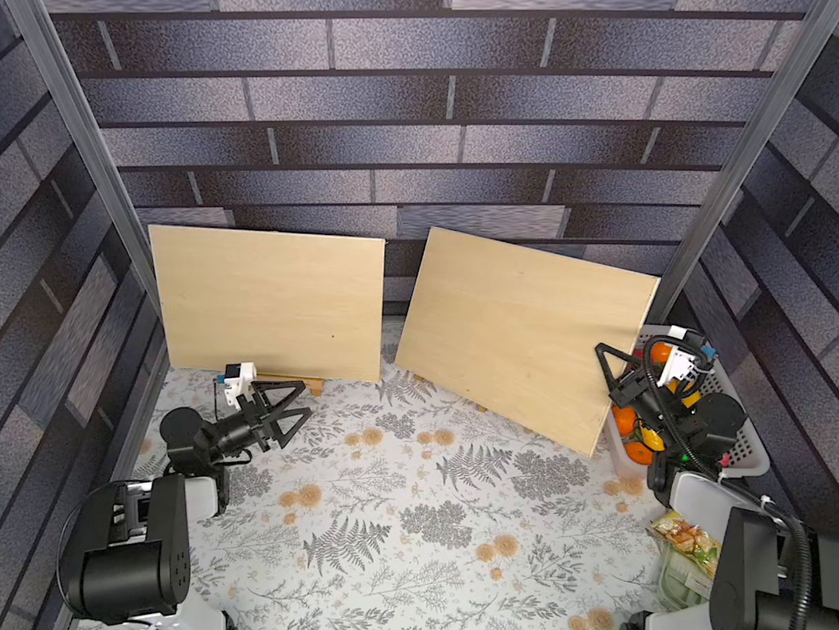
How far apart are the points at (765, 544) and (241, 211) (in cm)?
100.3
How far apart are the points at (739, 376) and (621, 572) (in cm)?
44.4
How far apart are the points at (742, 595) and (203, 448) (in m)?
0.65
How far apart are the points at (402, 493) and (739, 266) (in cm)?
78.4
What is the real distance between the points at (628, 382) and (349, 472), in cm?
52.4
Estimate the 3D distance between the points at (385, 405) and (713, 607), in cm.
68.7
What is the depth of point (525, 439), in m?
1.03
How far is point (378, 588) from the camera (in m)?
0.84
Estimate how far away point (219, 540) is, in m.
0.89
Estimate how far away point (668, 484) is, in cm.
67.7
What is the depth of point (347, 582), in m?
0.85
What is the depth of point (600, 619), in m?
0.81
